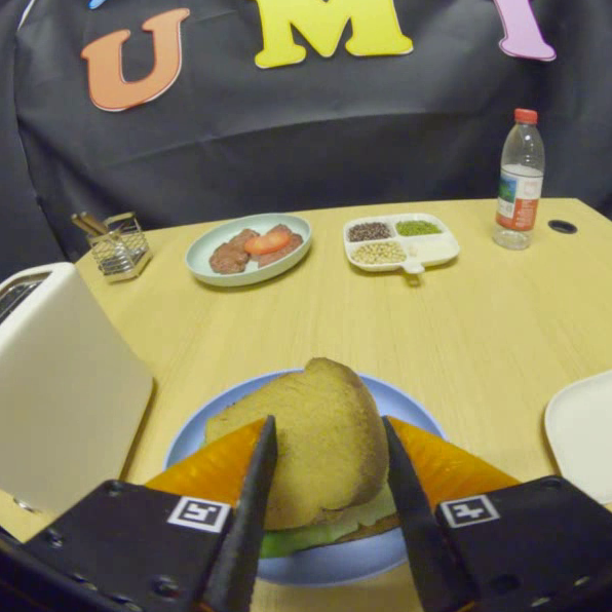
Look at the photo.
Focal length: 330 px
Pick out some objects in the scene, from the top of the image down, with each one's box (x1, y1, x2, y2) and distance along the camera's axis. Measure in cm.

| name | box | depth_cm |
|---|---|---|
| clear plastic bottle | [493, 109, 544, 250] | 37.5 |
| wire metal basket | [89, 212, 152, 282] | 46.6 |
| white divided tray | [342, 213, 460, 274] | 44.0 |
| brown meat piece | [209, 229, 259, 274] | 48.2 |

